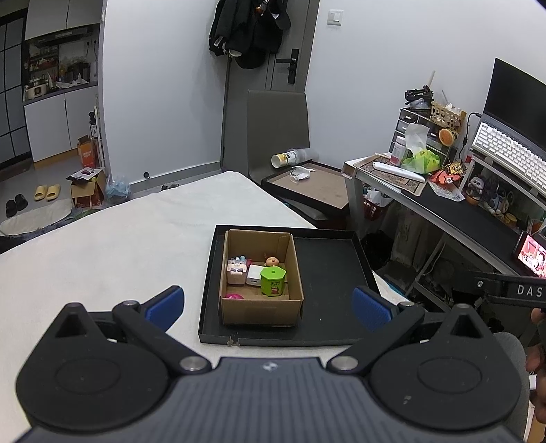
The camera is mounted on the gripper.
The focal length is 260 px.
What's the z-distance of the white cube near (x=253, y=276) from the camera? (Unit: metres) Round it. about 0.58 m
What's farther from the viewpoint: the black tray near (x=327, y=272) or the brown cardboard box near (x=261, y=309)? the black tray
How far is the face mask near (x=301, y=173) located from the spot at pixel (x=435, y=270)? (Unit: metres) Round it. about 0.75 m
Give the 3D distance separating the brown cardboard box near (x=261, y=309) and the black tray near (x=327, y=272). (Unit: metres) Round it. about 0.26 m
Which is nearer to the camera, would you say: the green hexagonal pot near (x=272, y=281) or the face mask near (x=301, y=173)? the green hexagonal pot
